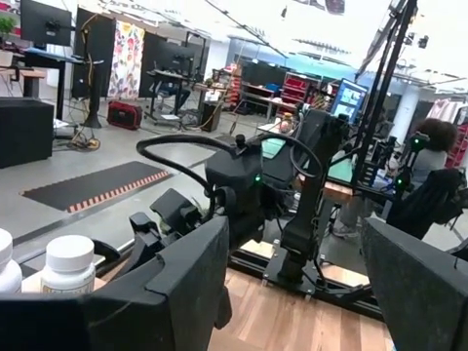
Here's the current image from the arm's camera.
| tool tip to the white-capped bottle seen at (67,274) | 0.318 m |
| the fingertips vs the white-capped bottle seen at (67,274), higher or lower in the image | higher |
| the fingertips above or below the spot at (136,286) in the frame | above |
